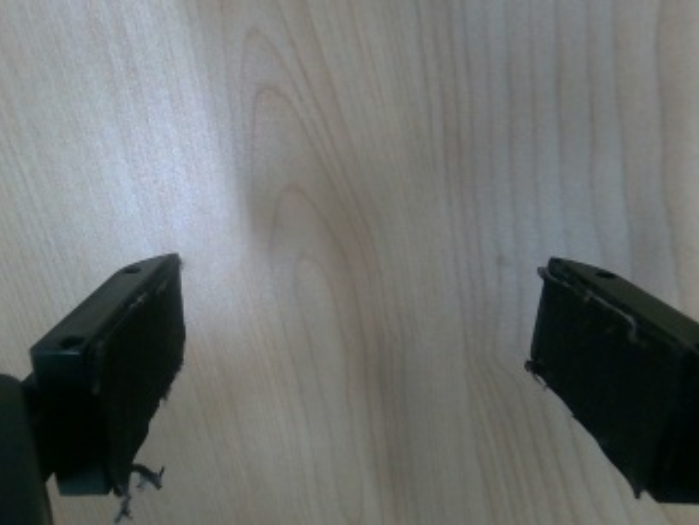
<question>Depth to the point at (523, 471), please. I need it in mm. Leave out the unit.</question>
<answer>177</answer>
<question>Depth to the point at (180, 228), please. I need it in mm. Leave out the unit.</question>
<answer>143</answer>
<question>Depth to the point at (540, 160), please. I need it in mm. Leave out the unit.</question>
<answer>147</answer>
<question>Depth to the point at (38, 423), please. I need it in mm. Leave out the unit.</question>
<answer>62</answer>
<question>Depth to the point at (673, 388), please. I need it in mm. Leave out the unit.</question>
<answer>70</answer>
